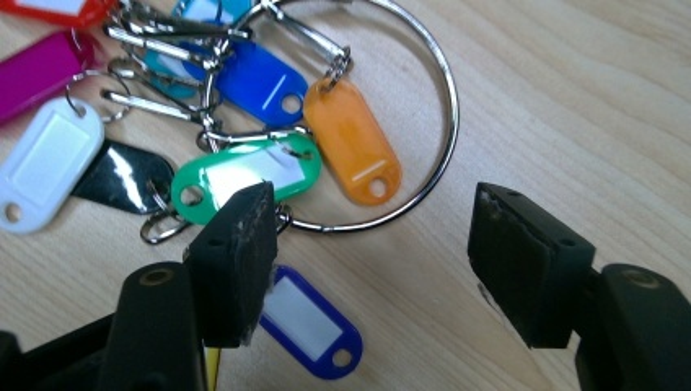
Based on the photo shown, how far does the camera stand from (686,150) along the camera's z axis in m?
0.142

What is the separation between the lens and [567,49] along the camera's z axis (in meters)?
0.138

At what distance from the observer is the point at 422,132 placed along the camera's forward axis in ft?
0.429

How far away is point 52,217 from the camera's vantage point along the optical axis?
0.116m

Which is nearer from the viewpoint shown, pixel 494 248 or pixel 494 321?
pixel 494 248

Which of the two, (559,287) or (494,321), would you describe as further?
(494,321)

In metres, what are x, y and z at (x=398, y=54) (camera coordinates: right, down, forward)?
(0.020, -0.052, 0.131)

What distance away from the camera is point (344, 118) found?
123mm

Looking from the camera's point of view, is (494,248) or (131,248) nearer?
(494,248)

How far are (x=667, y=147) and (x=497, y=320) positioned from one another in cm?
9.8

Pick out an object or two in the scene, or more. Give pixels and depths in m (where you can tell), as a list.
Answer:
- key ring (445,153)
- green tag (245,175): 0.113 m
- blue tag (315,325): 0.121 m

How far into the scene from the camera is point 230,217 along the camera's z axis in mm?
75

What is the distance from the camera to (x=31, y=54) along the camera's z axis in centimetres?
11.4

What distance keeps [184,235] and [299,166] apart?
4.6 cm

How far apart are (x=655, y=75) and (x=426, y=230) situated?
0.114 metres

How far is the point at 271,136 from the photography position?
4.59 inches

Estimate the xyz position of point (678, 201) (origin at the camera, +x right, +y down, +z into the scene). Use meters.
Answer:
(0.134, 0.002, 0.141)

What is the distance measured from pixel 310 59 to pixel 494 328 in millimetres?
120
